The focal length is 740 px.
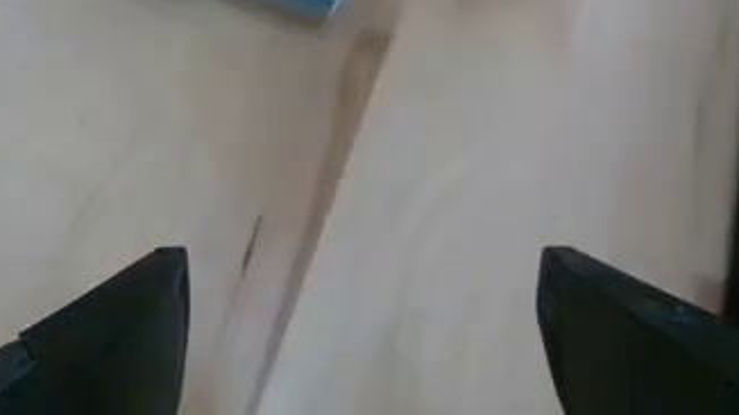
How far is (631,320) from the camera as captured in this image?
0.277ft

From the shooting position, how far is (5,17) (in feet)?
0.503

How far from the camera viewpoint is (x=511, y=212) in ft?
0.575

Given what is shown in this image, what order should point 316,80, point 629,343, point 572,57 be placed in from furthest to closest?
point 572,57 > point 316,80 > point 629,343

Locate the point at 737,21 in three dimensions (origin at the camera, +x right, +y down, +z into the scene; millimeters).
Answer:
(102, -52, 212)

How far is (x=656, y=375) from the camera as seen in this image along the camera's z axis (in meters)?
0.080

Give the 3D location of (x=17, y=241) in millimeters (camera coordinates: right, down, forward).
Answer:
(-71, 7, 141)

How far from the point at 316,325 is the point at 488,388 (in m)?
0.039

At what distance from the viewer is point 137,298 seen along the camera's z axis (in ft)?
0.279

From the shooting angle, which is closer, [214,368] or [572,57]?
[214,368]

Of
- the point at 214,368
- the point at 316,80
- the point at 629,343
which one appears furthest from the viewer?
the point at 316,80

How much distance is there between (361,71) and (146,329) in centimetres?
10.5

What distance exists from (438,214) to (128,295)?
96 millimetres

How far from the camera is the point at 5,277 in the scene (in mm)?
139

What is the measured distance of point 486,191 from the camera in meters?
0.175

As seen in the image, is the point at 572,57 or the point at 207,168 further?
the point at 572,57

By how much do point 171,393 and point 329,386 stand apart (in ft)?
0.199

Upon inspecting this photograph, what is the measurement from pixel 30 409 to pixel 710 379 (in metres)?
0.061

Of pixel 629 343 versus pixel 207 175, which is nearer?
pixel 629 343

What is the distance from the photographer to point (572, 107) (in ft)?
0.618

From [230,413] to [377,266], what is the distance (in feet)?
0.144

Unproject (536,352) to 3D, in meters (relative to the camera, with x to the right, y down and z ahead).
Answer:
(0.036, 0.031, 0.167)

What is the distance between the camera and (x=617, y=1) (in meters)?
0.202
